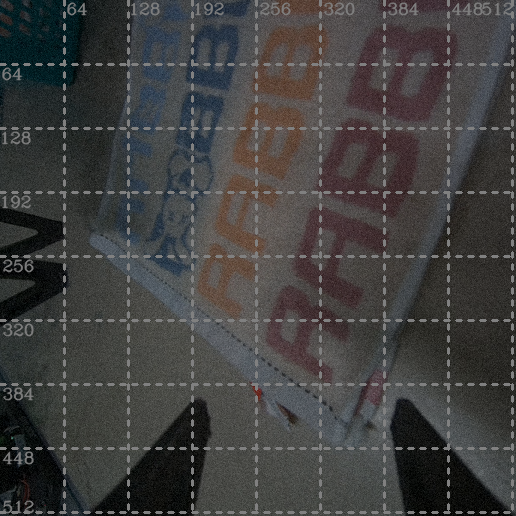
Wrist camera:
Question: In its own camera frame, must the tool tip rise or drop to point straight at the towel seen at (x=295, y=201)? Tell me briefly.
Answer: Needs to go up.

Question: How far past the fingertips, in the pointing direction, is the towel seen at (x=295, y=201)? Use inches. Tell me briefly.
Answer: Something like 3.7 in.

